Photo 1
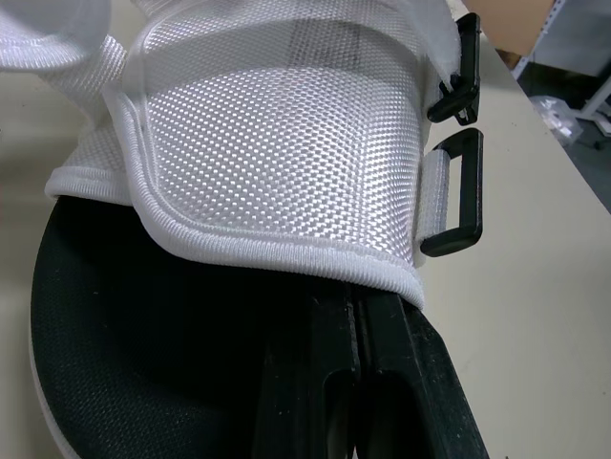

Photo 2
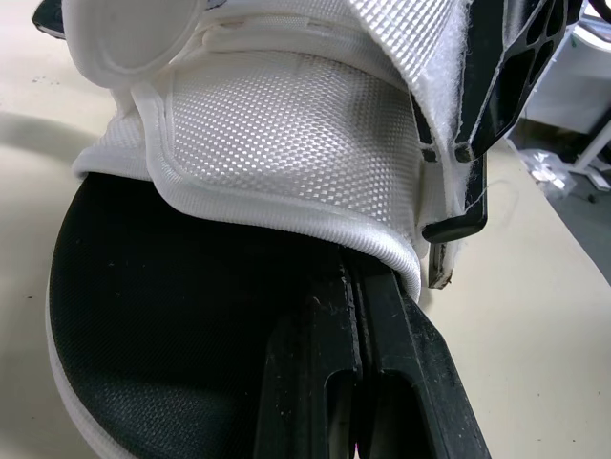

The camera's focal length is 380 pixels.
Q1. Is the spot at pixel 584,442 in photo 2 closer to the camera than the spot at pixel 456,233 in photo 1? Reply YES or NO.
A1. NO.

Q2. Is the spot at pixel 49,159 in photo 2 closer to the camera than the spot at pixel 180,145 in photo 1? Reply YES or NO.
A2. NO.

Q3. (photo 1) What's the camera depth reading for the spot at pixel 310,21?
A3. 10.0 cm.

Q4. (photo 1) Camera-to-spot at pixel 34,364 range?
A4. 8.6 cm.

